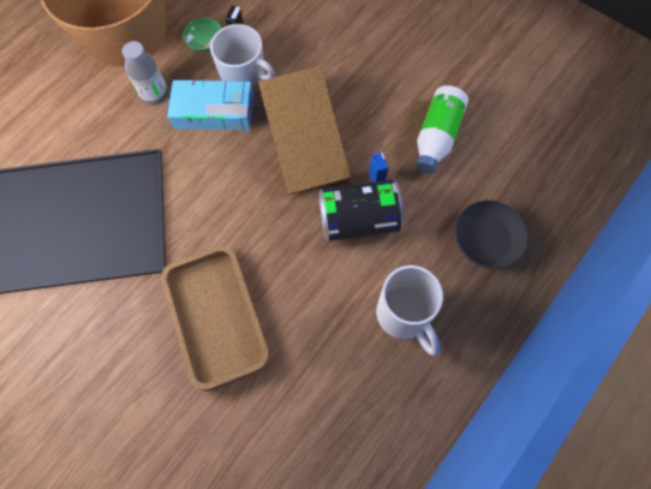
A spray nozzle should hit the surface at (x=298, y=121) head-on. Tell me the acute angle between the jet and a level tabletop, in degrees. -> 69
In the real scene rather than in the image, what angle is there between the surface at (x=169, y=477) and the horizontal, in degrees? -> 0
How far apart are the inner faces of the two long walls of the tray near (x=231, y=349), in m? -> 0.092
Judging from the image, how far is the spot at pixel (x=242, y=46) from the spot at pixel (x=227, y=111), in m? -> 0.137
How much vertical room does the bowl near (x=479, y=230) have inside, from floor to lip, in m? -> 0.024
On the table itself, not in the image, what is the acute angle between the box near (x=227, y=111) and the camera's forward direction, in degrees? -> 86
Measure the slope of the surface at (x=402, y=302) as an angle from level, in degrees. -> 0
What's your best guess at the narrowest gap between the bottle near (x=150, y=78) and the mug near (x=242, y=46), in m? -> 0.085
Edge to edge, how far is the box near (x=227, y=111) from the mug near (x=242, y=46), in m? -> 0.007
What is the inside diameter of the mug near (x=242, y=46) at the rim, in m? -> 0.074
